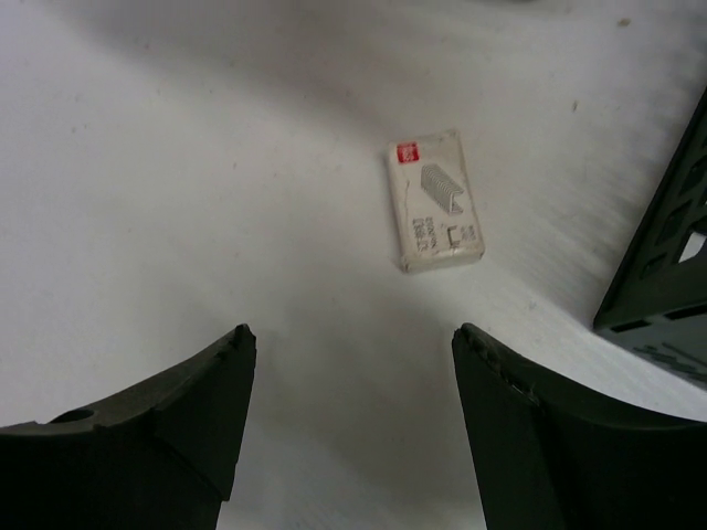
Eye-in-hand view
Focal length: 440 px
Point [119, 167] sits 215 millimeters from the camera.
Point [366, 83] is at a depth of 205 millimeters.
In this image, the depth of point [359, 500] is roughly 164 millimeters.
